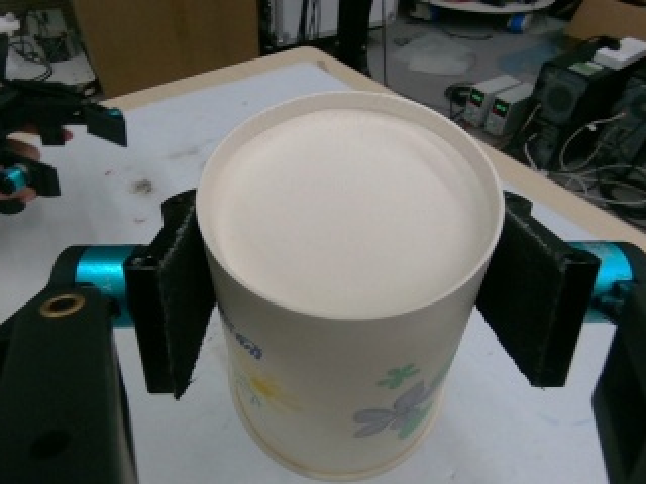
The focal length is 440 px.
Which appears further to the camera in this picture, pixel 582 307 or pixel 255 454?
pixel 255 454

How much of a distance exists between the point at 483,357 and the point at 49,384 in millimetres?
334

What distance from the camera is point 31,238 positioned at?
0.413 metres

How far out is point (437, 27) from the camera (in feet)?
9.296

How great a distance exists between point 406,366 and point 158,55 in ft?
7.178

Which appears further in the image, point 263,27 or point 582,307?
point 263,27

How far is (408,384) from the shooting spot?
8.9cm

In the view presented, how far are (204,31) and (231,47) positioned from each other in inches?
5.89

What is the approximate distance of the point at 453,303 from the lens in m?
0.077

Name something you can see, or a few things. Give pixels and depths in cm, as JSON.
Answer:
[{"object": "white paper cup", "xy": [344, 293], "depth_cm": 7.6}]

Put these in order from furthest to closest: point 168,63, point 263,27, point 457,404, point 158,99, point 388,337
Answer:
point 263,27 > point 168,63 > point 158,99 > point 457,404 > point 388,337

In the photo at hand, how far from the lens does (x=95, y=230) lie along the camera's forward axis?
42.3 cm

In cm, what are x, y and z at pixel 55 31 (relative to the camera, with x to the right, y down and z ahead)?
(-128.2, -101.2, 203.8)

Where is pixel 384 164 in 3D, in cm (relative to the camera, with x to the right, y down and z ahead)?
(1.3, -1.7, 9.4)

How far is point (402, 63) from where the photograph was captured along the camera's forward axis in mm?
2425

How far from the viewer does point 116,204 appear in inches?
17.83

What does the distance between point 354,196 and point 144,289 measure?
0.142 ft

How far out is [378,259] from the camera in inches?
3.18
